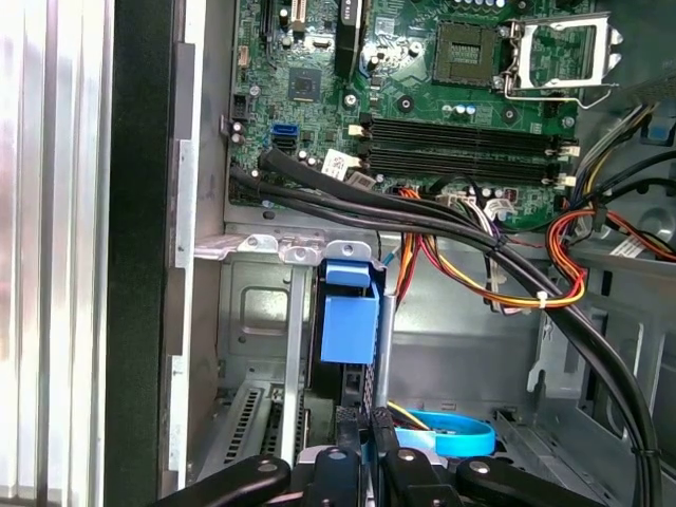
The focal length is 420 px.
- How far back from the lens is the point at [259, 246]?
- about 15.8 cm
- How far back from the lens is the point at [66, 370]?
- about 32.1 cm
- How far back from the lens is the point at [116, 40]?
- about 13.3 cm
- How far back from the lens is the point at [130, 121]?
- about 13.6 cm
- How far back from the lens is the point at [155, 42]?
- about 13.3 cm
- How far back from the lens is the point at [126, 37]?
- about 13.3 cm
